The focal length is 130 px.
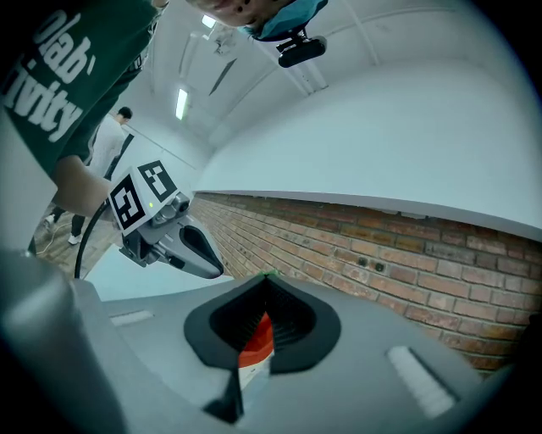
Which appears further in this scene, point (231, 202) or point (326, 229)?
point (231, 202)

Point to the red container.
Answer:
(257, 335)

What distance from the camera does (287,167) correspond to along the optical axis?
810 millimetres

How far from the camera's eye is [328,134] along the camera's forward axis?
0.675 meters

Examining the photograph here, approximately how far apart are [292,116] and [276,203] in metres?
0.957

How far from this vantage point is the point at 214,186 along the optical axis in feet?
6.004

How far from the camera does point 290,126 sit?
3.406 ft

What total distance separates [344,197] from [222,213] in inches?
54.73

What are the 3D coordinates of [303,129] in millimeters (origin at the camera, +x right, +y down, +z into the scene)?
(274, -666, 881)

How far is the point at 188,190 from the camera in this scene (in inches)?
141.28

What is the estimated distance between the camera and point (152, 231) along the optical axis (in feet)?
0.437

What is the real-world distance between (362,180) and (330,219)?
9.43 inches

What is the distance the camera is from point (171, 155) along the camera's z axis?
3.199 metres

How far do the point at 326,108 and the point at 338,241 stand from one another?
1024 millimetres

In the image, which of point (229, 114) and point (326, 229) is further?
point (229, 114)

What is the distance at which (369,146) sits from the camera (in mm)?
454

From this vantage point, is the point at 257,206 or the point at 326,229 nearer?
the point at 326,229

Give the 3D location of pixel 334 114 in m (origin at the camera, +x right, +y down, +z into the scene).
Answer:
(0.463, -0.710, 0.715)
